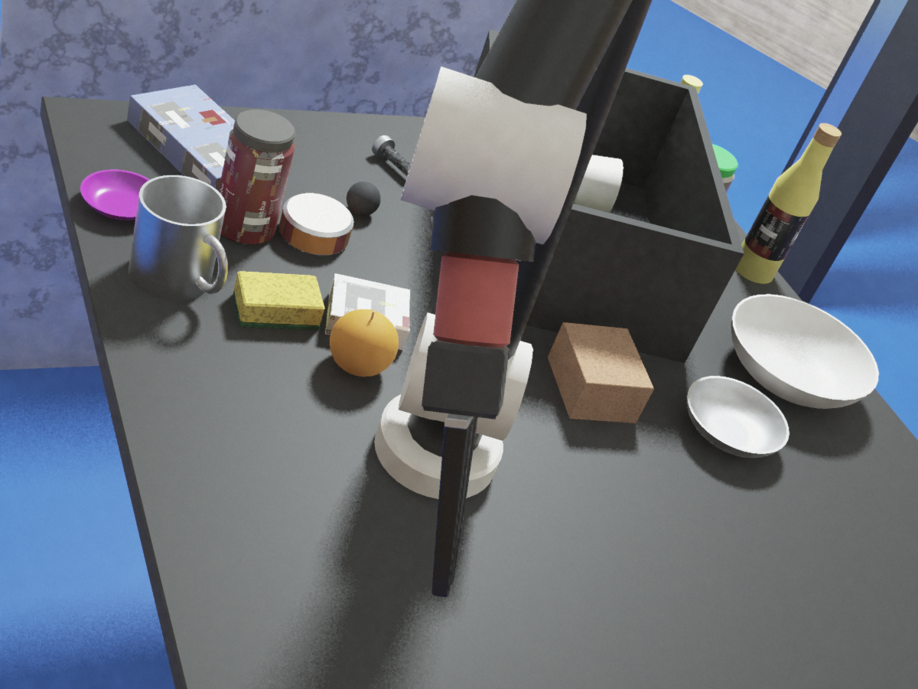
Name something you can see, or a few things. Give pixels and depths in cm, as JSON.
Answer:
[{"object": "jar", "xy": [255, 175], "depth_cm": 133.0}, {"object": "bowl", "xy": [802, 352], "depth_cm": 154.7}]

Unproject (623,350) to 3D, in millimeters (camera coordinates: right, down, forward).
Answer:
(186, 6, 1357)

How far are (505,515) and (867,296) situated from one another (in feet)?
7.857

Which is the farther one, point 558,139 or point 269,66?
point 269,66

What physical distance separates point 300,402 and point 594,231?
38.3 centimetres

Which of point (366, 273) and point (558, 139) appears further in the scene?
point (366, 273)

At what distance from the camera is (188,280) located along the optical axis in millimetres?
1276

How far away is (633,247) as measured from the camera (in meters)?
1.362

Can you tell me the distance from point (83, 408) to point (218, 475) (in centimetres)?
115.9

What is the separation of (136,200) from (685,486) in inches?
27.65

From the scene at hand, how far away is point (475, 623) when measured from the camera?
42.40 inches

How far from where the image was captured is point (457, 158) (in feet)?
2.609

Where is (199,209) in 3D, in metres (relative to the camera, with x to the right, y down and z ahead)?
(-0.282, -0.147, 1.310)

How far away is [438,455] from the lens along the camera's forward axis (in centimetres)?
117.3

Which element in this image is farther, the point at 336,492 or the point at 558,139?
the point at 336,492

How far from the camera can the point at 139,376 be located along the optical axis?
46.81 inches

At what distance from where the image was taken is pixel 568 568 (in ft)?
3.803

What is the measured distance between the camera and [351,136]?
1.646 m
